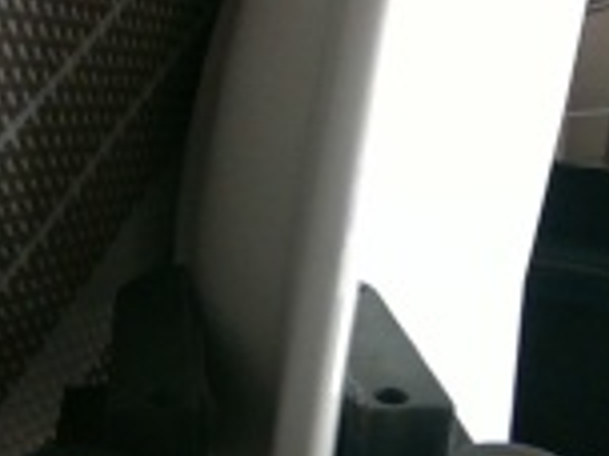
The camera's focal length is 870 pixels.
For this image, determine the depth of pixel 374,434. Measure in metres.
0.073 metres
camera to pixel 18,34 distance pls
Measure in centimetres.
8.3 centimetres
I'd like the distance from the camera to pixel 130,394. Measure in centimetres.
7.3 centimetres
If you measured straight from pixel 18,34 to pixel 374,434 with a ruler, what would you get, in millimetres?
50 millimetres
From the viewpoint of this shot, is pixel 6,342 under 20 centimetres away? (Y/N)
Y
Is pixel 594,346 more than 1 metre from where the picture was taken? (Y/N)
Y
